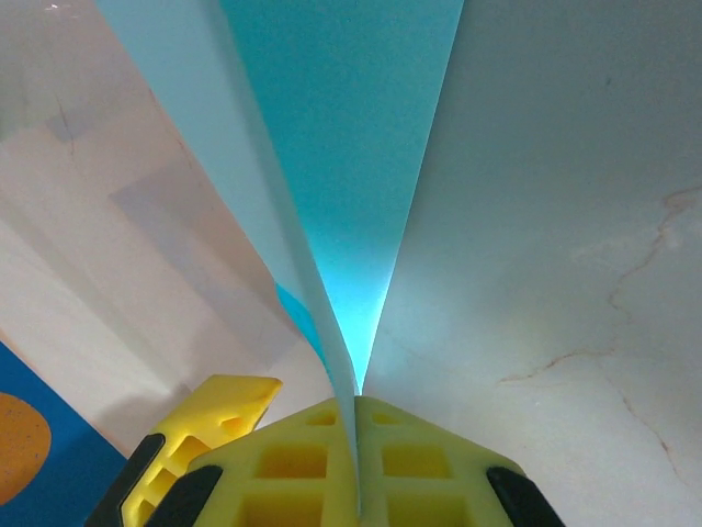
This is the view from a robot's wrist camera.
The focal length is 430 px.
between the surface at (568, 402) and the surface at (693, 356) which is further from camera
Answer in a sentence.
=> I'd go with the surface at (568, 402).
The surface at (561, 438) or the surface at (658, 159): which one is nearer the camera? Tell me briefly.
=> Should be the surface at (658, 159).
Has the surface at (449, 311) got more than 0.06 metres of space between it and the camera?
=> Yes.
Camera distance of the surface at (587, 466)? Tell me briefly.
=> Approximately 0.14 metres.
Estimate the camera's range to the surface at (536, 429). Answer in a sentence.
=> Its depth is about 0.15 metres.
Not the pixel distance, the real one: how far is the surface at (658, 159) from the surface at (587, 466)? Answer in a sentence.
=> That's roughly 0.11 metres.
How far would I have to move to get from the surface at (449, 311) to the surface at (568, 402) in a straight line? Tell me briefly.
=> Estimated: 0.04 metres.
